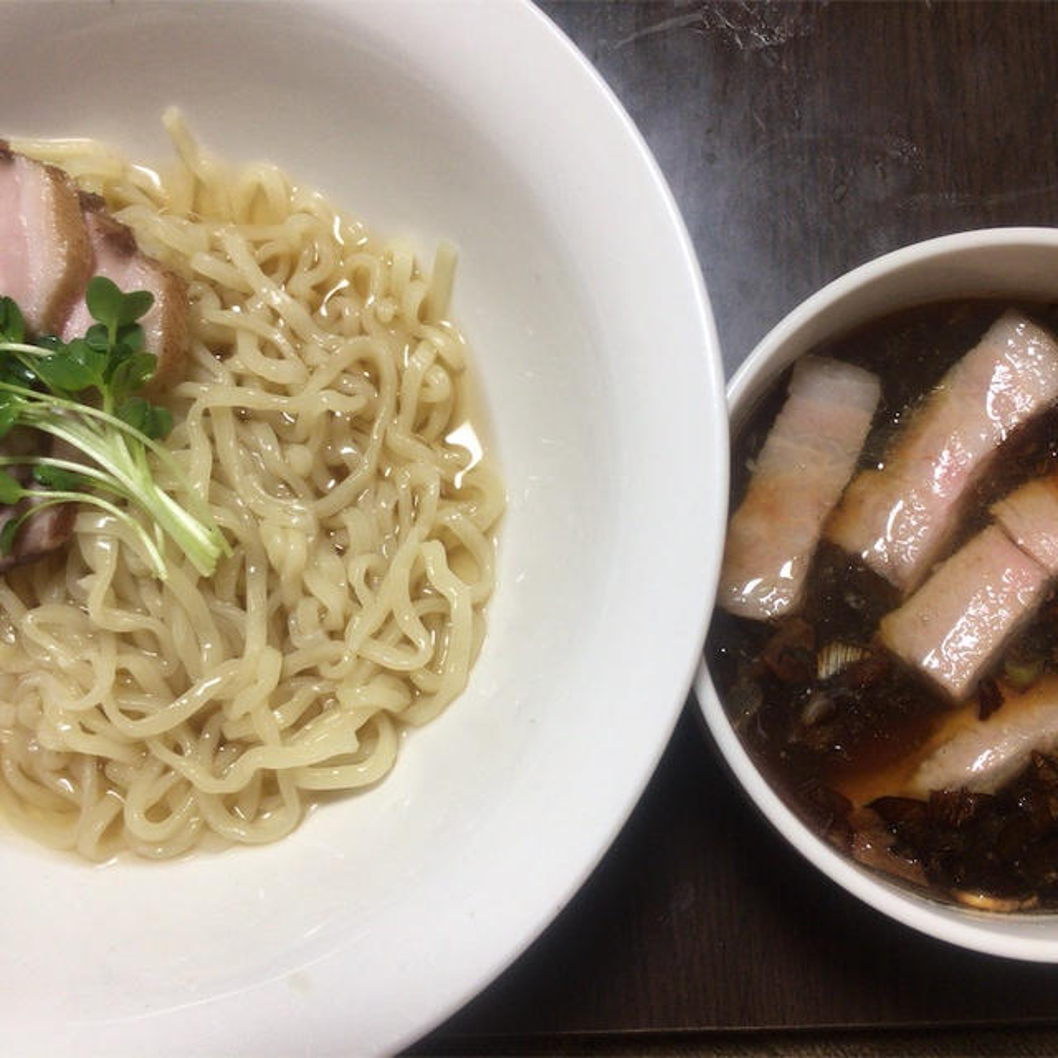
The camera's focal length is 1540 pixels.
What is the distance between pixel (536, 794) and the sliced pork located at (797, 486), measured point to point, in centimeters?
Answer: 8.5
If you stretched a string from pixel (509, 192) straight to pixel (779, 12), how long would it be, in centimeters?
Answer: 10.1
Tell me how far into the scene the sliced pork located at (797, 486) sits, measured from the camera. Give it in centimeters.
Answer: 31.1
In this picture, how far from the camera is pixel (509, 192), in centimeters?
Answer: 29.2
